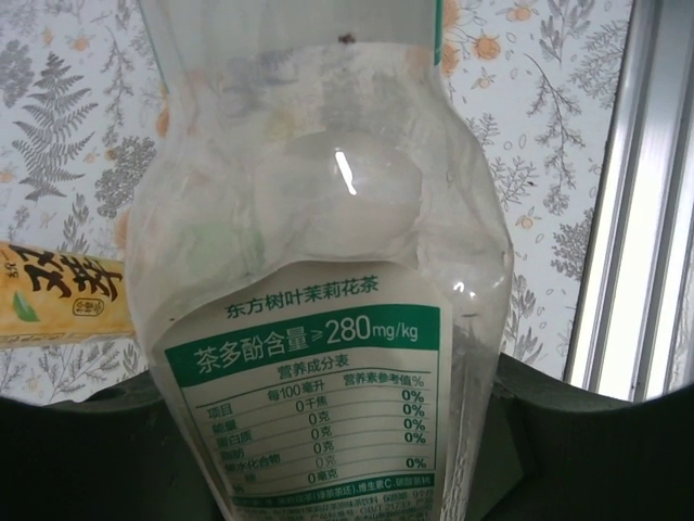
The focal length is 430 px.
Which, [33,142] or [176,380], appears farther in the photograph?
[33,142]

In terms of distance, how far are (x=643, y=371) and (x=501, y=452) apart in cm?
28.6

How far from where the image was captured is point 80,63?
1.409ft

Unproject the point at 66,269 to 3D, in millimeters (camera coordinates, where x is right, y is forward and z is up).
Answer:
(-167, 255, -5)

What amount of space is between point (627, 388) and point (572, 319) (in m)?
0.06

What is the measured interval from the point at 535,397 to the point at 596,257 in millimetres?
278

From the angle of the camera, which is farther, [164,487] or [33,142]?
[33,142]

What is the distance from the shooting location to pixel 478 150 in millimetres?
335

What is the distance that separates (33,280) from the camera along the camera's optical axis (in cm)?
22.9

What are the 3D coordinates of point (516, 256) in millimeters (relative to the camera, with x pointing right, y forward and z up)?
(130, 318, 4)

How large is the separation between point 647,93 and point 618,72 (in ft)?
0.09

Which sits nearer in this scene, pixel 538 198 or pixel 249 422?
pixel 249 422

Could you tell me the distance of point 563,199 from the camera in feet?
1.04

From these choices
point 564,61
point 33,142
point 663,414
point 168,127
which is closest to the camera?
point 663,414

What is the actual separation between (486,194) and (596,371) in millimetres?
151

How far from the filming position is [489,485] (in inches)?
3.17

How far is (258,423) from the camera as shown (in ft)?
0.25

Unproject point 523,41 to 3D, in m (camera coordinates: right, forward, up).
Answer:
(0.144, 0.335, 0.175)

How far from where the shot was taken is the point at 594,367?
11.77 inches

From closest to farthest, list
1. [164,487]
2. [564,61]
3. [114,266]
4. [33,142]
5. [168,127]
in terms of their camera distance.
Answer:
[164,487]
[114,266]
[564,61]
[168,127]
[33,142]

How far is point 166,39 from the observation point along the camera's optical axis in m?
0.40

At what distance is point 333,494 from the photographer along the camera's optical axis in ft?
0.26

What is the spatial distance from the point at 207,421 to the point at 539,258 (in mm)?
295
